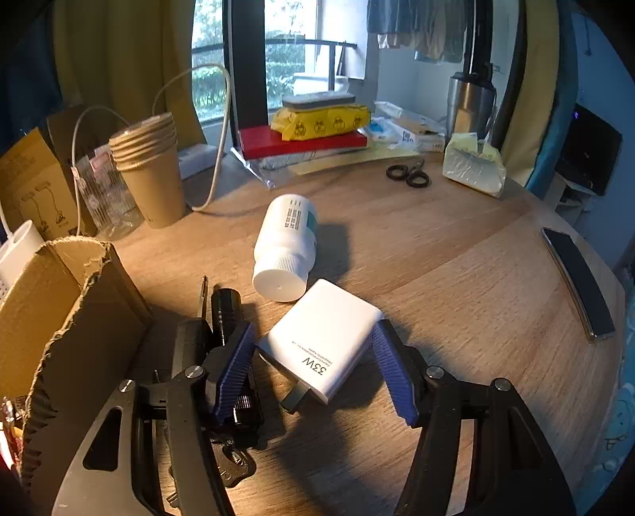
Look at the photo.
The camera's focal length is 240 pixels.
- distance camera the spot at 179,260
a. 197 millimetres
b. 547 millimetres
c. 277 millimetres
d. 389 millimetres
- a
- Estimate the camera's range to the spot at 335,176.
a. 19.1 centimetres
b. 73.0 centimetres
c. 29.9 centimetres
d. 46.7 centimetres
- c
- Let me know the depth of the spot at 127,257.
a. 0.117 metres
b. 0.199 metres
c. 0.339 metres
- b
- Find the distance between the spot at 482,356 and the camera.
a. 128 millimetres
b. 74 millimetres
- a
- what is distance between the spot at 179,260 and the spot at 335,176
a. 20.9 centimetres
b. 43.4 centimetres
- a
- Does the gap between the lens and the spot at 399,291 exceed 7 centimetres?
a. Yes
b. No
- a
